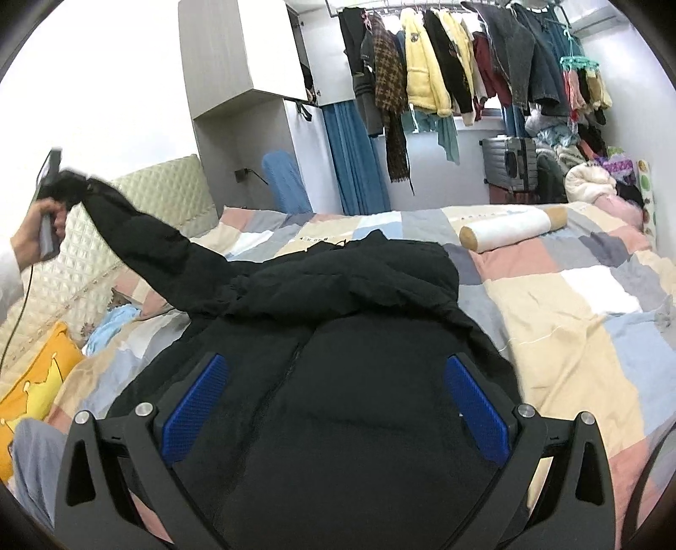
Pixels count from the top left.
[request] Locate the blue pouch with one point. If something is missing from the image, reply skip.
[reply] skip
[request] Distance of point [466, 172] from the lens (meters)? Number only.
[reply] 2.00
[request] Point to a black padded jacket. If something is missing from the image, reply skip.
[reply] [338, 322]
